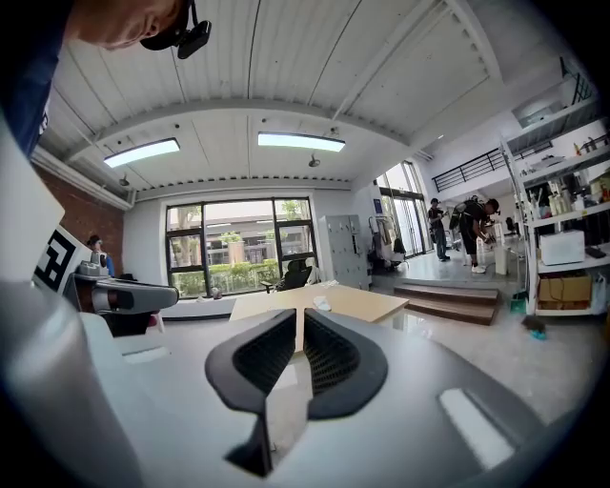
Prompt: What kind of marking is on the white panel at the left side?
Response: A black-and-white square pattern

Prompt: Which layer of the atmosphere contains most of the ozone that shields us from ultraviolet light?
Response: The stratosphere

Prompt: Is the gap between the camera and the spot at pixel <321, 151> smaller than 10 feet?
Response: yes

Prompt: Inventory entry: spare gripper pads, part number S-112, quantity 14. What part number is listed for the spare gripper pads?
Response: The part number listed is S-112.

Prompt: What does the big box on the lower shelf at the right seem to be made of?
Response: Cardboard

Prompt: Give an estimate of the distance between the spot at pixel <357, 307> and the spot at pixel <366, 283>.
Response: approx. 7.8 feet

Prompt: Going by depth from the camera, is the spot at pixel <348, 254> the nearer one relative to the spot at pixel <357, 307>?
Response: no

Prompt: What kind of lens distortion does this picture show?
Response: Fisheye, with dark corners

